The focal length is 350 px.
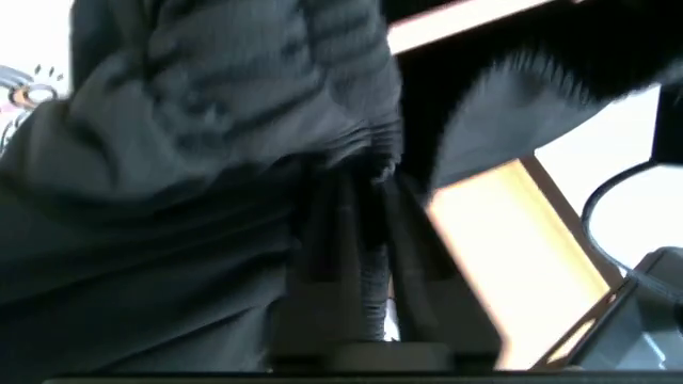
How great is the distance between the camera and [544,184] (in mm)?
1472

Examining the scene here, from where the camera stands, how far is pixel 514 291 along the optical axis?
53.78 inches

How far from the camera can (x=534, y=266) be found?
4.646 feet

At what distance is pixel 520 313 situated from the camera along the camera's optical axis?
1348 millimetres

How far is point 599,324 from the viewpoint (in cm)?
39.4

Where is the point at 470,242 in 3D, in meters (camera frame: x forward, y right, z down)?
(1.382, 0.522, 0.211)

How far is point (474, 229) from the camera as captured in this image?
1400mm

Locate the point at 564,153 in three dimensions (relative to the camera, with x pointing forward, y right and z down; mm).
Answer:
(1315, 853, -137)

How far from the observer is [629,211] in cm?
122.7

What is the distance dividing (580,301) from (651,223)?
1.370 feet

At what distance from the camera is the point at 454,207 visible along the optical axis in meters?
1.408

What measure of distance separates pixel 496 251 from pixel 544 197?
356 mm

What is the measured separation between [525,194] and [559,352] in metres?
1.242

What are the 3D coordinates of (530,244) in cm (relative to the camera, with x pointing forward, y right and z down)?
(143.9, 79.7, 23.0)

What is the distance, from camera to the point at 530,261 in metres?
1.418

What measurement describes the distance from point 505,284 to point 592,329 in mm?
1060

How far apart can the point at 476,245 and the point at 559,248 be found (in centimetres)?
39.7
